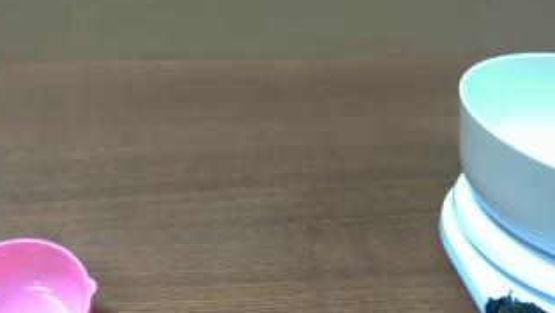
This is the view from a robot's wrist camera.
From this vantage point, how far off is pixel (x=198, y=167)? Answer: Roughly 438 millimeters.
How much distance separates the camera from pixel (x=495, y=236)? Answer: I'd say 330 millimeters.
how far away is pixel (x=131, y=211) from the camera in this shot Answer: 389 millimeters or so.
What depth does the camera see pixel (x=258, y=253) at? Answer: It's 362 millimeters away.
Please determine whether pixel (x=469, y=142) is closer to the camera than pixel (x=140, y=209). Yes or no? Answer: Yes
